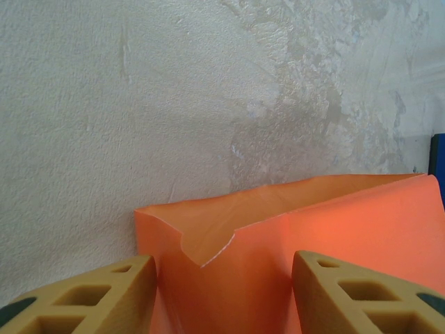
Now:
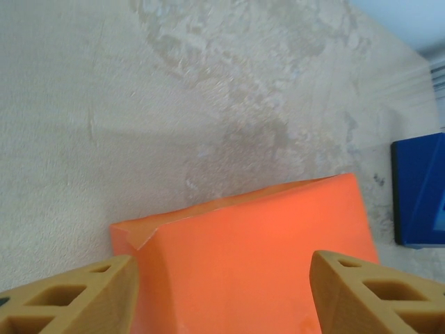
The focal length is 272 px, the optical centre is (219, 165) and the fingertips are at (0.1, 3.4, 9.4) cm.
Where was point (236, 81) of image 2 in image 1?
[296, 32]
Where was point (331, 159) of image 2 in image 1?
[378, 144]
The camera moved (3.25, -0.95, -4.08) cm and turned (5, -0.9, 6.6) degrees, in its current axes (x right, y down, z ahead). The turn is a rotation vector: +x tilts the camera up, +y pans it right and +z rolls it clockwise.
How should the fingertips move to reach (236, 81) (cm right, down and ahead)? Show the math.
Match in image 1: (296, 32)
Lens distortion: small
Without the rotation = (296, 32) rotated by (-5, 0.9, -6.6) degrees = (284, 52)
Shift in x = 284 - 236 = 48 px
Pixels from centre = 284 - 219 = 65 px
Depth = (focal length · move right - pixels from centre · move ahead) / shift = (272 · 3.25 - 65 · (-4.08)) / 48 = (884 - (-265.2)) / 48 = 1149.2 / 48 = 23.9 cm
Right of the camera = (x - centre x) · depth / focal length = (236 - 219) · 23.9 / 272 = 1.5 cm
Down from the camera = (y - centre y) · depth / focal length = (81 - 165) · 23.9 / 272 = -7.4 cm
From the fingertips = (right, down, depth) - fingertips = (1.5, -7.4, 23.9) - (0.1, 3.4, 9.4) = (1.4, -10.8, 14.5) cm
Between the fingers? no
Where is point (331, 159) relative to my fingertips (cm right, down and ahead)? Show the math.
Match in image 1: (378, 144)
Lens distortion: small
Without the rotation = (378, 144) rotated by (-5, 0.9, -6.6) degrees = (381, 149)
Shift in x = 381 - 331 = 50 px
Pixels from centre = 381 - 219 = 162 px
Depth = (focal length · move right - pixels from centre · move ahead) / shift = (272 · 3.25 - 162 · (-4.08)) / 50 = (884 - (-660.96)) / 50 = 1544.96 / 50 = 30.9 cm
Right of the camera = (x - centre x) · depth / focal length = (331 - 219) · 30.9 / 272 = 12.7 cm
Down from the camera = (y - centre y) · depth / focal length = (159 - 165) · 30.9 / 272 = -0.7 cm
From the fingertips = (right, down, depth) - fingertips = (12.7, -0.7, 30.9) - (0.1, 3.4, 9.4) = (12.6, -4.1, 21.5) cm
Between the fingers? no
